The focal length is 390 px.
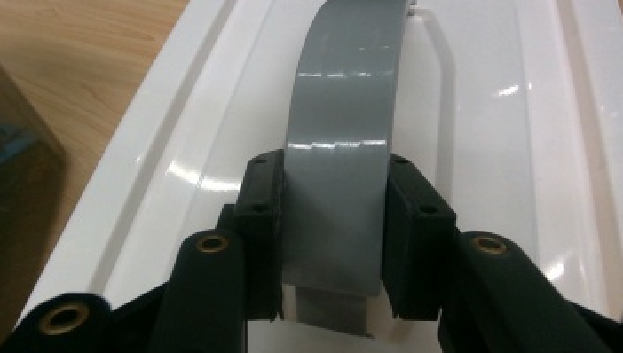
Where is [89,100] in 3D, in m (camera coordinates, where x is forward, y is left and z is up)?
(0.259, 0.155, 0.053)

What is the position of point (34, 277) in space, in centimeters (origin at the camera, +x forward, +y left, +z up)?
(20.0, 15.0, -5.5)

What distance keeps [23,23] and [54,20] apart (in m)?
0.03

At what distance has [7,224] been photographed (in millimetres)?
211

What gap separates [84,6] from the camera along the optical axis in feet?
1.00

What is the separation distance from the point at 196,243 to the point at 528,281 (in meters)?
0.06

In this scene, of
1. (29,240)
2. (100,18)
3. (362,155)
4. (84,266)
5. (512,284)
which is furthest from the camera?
(100,18)

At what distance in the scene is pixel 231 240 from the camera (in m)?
0.07

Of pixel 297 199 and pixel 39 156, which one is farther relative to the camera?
pixel 39 156

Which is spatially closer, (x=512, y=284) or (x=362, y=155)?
(x=512, y=284)

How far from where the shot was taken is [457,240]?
76 mm

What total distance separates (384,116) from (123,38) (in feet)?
0.86

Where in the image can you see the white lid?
[526, 87]

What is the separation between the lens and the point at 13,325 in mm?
189

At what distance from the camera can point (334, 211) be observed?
101mm

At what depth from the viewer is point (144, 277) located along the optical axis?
16.8 cm

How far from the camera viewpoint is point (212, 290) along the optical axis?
0.196 ft

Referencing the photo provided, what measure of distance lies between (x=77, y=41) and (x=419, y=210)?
311 mm
